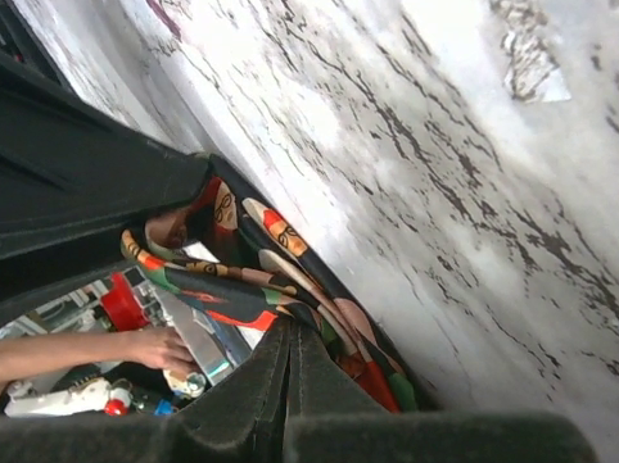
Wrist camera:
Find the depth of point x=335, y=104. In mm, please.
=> 86 millimetres
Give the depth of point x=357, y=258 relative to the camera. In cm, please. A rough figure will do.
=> 11 centimetres
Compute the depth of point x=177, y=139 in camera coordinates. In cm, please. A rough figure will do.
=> 19 centimetres
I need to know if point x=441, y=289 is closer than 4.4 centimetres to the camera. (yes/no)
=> no
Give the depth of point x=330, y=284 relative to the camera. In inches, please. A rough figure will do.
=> 5 inches
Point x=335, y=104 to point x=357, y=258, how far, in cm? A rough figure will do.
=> 4 centimetres
